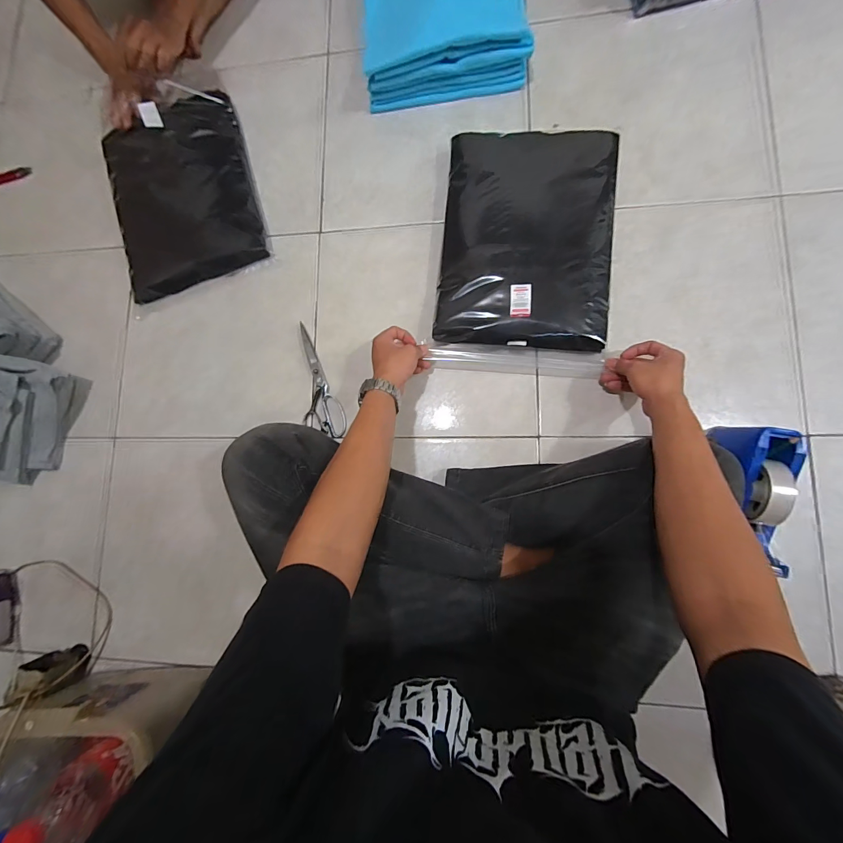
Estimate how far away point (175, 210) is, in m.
0.701
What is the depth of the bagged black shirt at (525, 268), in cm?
61.4
